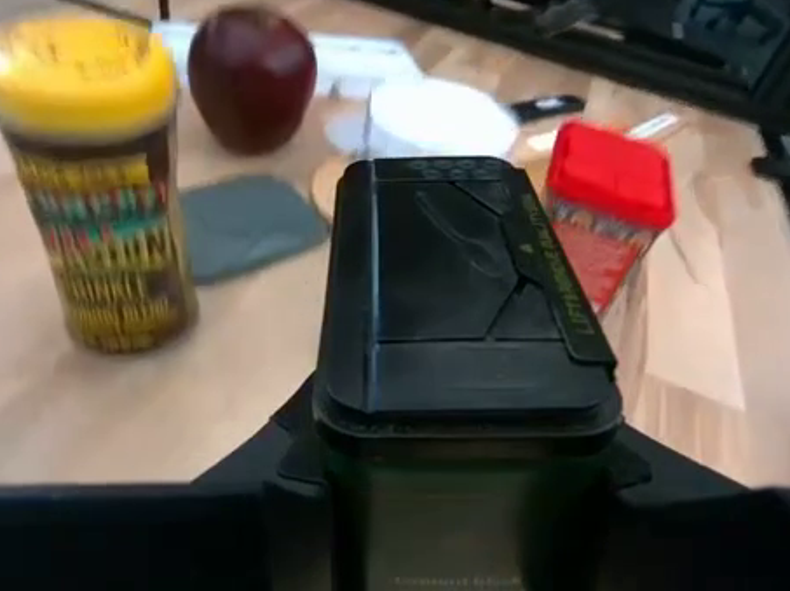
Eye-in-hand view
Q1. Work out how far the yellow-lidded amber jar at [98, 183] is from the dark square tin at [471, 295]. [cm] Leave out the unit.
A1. 13.0

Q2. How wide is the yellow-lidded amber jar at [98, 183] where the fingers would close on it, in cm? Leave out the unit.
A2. 4.5

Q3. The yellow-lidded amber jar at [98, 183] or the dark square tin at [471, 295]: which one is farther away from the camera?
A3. yellow-lidded amber jar

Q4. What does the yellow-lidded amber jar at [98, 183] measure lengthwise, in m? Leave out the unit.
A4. 0.114

